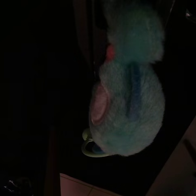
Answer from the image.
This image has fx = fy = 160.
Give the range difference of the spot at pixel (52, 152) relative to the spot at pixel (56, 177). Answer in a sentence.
The additional distance from the camera to the spot at pixel (52, 152), beyond the spot at pixel (56, 177), is 9.3 cm.
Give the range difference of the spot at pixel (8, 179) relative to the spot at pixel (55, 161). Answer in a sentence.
The additional distance from the camera to the spot at pixel (8, 179), beyond the spot at pixel (55, 161), is 27.4 cm.
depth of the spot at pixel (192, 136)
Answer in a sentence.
The spot at pixel (192, 136) lies at roughly 87.3 cm from the camera.
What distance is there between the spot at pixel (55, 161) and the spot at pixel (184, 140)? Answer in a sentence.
A straight line from the spot at pixel (55, 161) to the spot at pixel (184, 140) would be 68.2 cm long.
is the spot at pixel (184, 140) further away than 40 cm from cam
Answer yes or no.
Yes
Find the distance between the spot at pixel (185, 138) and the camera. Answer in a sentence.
From the lens, the spot at pixel (185, 138) is about 85.8 cm away.
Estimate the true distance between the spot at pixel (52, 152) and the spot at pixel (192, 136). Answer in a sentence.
In the real scene, the spot at pixel (52, 152) and the spot at pixel (192, 136) are separated by 73.8 cm, point to point.
